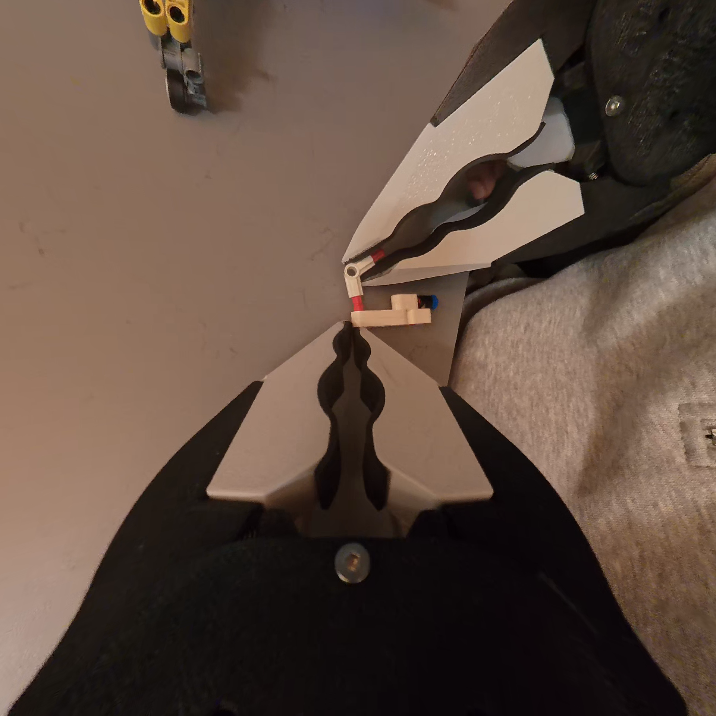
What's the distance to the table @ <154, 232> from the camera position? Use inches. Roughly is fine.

It's about 5 inches away.

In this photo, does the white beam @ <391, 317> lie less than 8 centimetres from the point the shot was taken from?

no

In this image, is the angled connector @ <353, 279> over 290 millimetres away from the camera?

no

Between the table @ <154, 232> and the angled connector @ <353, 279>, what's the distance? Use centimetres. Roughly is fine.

Approximately 9 centimetres.

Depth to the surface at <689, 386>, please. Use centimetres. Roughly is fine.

It's roughly 13 centimetres from the lens.

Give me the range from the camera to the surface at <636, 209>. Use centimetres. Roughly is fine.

The depth is 13 centimetres.

